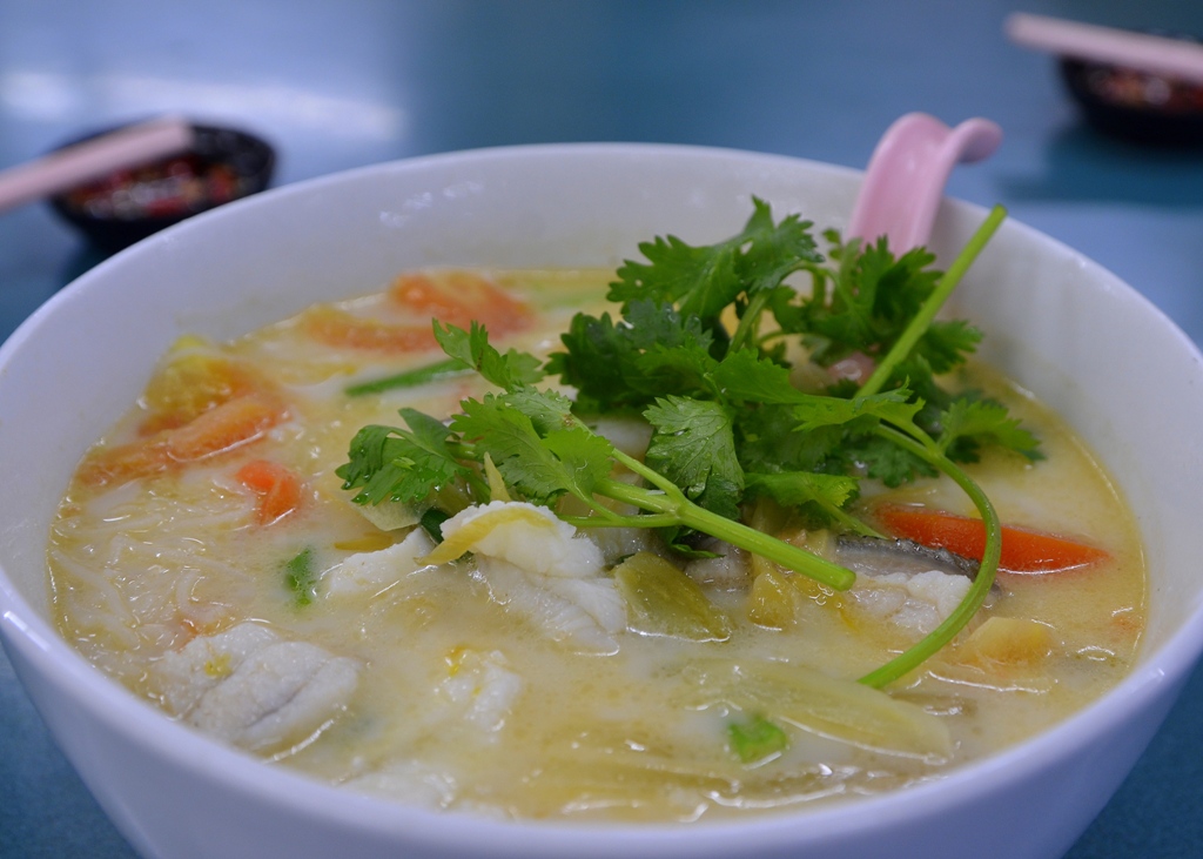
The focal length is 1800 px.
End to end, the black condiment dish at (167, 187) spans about 7 centimetres.
